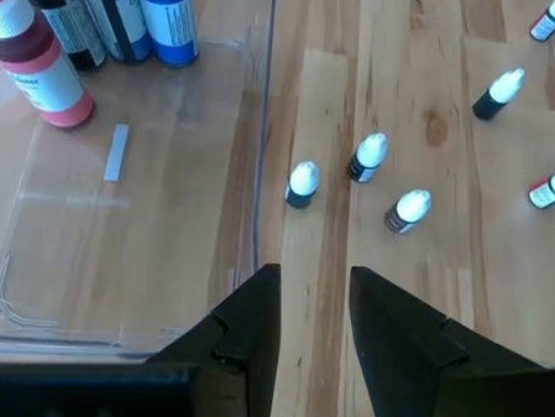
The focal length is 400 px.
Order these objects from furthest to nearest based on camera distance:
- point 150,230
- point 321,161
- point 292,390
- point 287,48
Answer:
point 287,48, point 321,161, point 150,230, point 292,390

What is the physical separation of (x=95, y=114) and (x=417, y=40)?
0.27 m

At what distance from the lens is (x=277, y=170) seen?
289 millimetres

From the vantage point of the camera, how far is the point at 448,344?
0.209 feet

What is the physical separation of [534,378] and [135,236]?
25.3cm

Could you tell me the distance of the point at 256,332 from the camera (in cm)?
6.7

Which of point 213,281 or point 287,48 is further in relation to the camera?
point 287,48

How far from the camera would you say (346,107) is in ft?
1.03

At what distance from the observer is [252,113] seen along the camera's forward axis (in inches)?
11.99

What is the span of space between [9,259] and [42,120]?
0.10 metres

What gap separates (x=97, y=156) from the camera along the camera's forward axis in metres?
0.28

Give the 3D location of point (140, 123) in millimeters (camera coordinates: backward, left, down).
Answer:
(-294, 100, -62)

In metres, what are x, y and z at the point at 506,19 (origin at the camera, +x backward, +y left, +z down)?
(-0.363, -0.210, -0.174)

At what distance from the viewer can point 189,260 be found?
0.26m

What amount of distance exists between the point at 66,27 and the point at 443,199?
287 mm

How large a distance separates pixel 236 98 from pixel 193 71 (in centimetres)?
4.1

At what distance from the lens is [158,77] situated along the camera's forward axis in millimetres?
309

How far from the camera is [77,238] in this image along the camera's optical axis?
0.852ft

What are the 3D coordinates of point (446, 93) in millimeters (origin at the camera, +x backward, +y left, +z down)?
(-327, -140, -95)

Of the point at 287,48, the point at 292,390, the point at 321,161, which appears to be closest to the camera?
the point at 292,390

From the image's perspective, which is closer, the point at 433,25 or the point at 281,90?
the point at 281,90

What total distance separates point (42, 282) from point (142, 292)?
61 mm

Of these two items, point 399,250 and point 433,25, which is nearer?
point 399,250
